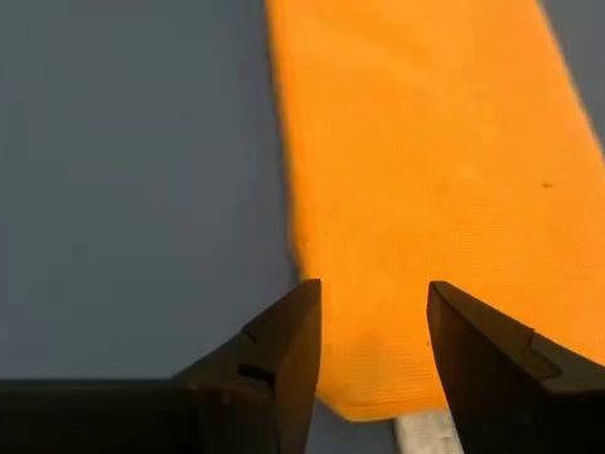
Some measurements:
Measured from the camera, pixel (18, 204) is 160 millimeters away.
The range from the camera to pixel (512, 296) is 157 millimeters.
Comparing pixel (169, 32) with the small white tag at (419, 434), the object at greater depth is pixel (169, 32).
The distance of pixel (270, 324) from the small white tag at (419, 434) is about 99 millimeters.
Of pixel (270, 324) and pixel (427, 100), the one with the larger depth is pixel (427, 100).
